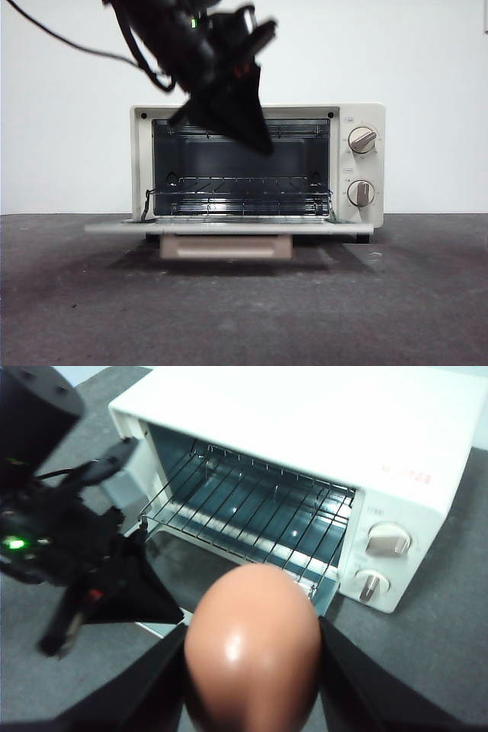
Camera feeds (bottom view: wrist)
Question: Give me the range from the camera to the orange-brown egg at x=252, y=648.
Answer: 0.085 m or so.

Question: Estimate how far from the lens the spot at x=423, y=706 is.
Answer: About 0.070 m from the camera.

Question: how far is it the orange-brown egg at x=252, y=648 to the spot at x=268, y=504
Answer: Looks like 0.454 m.

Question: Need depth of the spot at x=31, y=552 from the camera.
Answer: Approximately 0.224 m.

